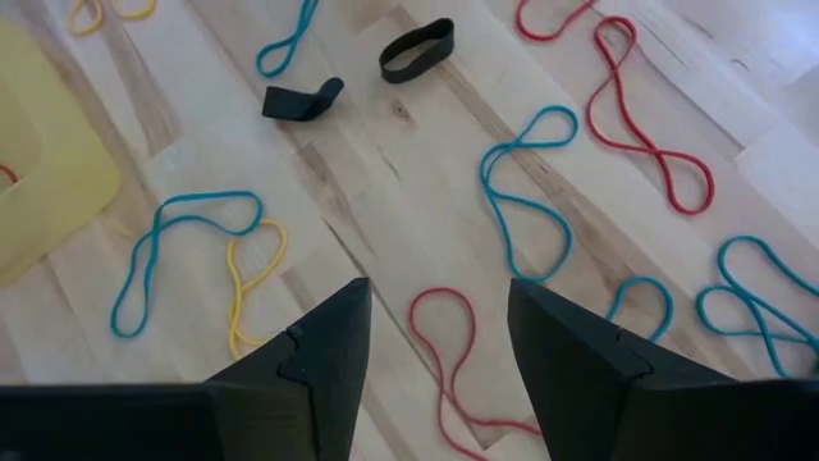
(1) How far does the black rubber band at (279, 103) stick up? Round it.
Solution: 0.02 m
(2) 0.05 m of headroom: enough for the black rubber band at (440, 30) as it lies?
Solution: Yes
